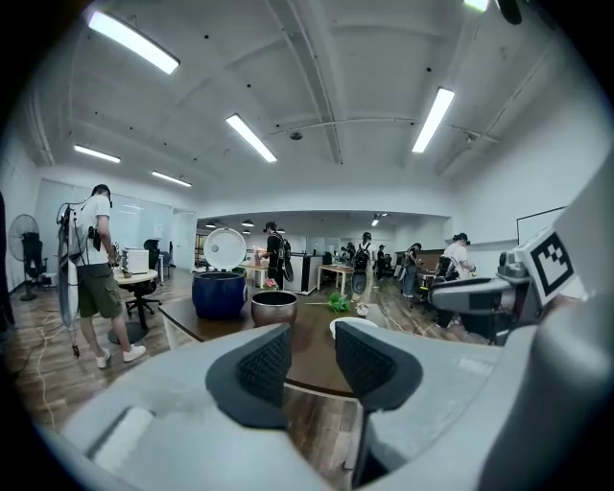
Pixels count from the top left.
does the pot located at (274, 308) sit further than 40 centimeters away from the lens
yes

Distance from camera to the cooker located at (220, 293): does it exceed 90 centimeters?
no

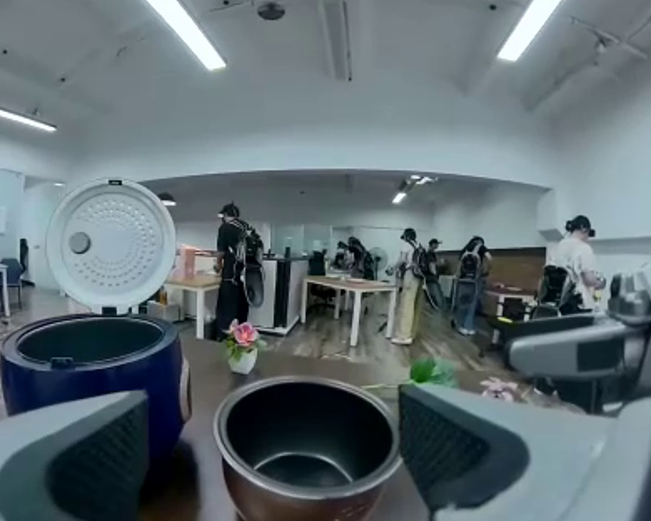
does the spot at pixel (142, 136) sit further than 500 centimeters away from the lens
no

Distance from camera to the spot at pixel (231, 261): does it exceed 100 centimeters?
yes

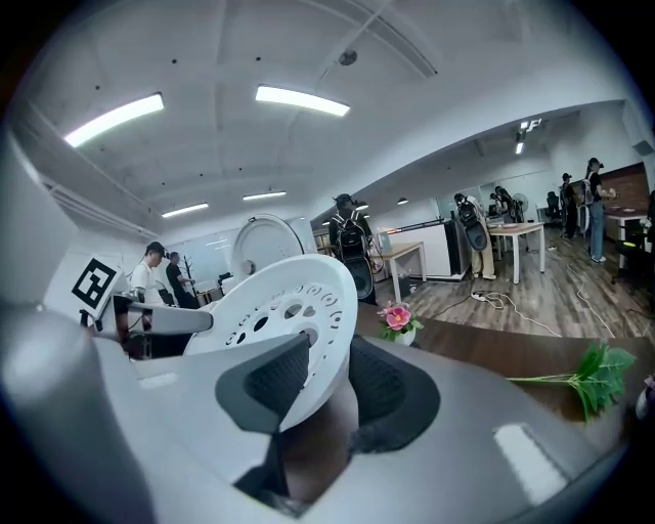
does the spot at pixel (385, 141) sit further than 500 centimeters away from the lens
no

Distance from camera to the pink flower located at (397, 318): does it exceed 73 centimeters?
no

